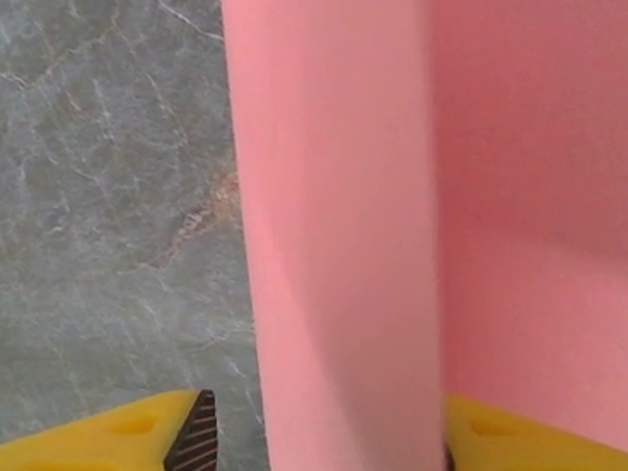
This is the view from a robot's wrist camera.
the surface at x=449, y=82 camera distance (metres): 0.110
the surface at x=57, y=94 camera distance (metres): 0.173
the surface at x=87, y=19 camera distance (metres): 0.157
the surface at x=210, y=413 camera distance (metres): 0.094
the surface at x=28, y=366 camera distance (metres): 0.237
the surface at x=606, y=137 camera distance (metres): 0.100
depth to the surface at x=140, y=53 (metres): 0.151
